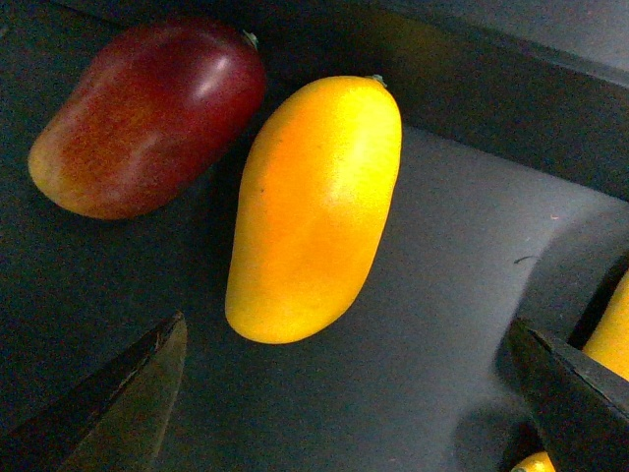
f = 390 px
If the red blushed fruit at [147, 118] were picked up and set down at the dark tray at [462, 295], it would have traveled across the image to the right.
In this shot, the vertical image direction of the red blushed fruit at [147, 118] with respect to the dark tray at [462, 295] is up.
